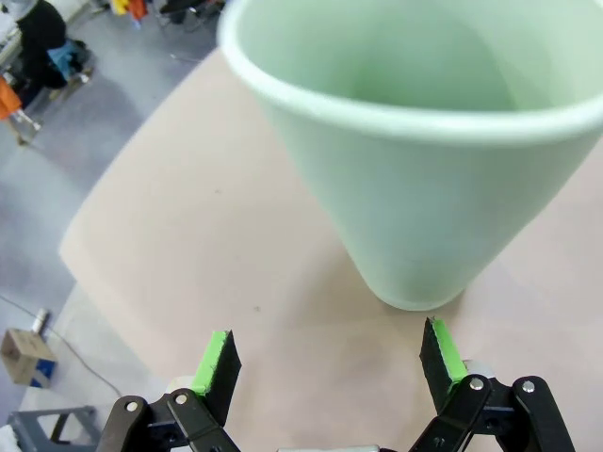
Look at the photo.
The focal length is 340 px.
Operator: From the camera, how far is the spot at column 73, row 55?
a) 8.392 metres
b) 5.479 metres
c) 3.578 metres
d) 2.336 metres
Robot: d)
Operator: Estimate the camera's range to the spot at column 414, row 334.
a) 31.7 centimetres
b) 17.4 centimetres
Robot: b)
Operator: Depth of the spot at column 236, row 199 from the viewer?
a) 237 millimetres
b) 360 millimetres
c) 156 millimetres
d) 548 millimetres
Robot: a)
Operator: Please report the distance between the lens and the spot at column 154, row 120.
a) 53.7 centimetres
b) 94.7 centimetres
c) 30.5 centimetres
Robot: c)
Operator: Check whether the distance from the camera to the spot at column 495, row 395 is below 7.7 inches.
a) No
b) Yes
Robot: b)
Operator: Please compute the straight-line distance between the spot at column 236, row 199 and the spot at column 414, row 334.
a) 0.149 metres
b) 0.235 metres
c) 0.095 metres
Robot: a)
